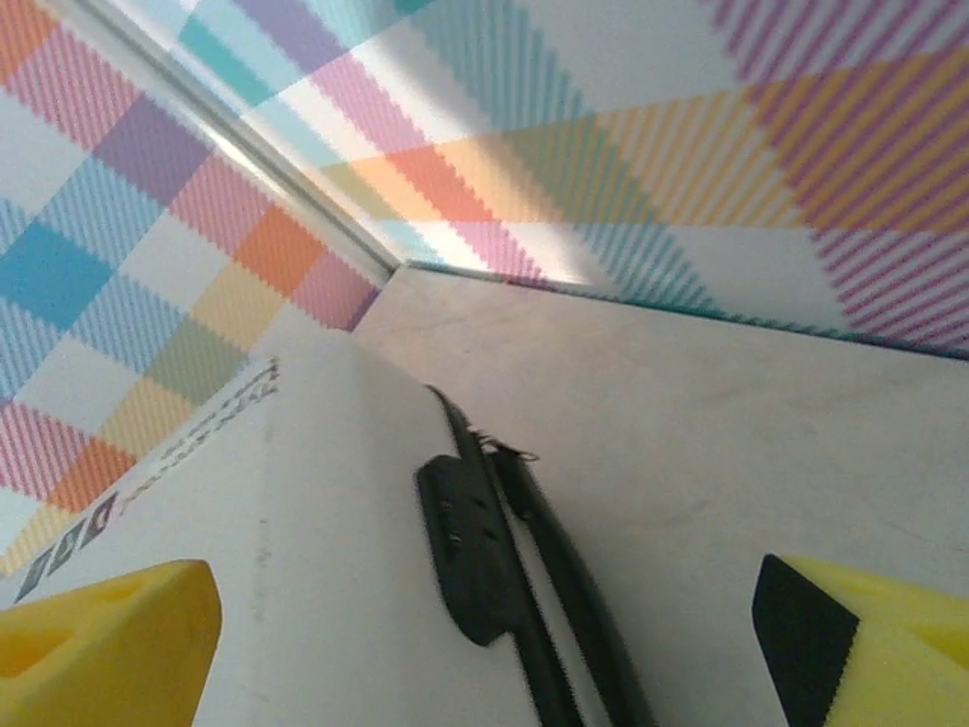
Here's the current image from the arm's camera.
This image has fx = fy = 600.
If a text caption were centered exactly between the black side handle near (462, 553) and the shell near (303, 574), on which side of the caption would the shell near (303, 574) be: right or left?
Left
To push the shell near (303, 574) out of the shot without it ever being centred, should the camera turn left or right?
Right
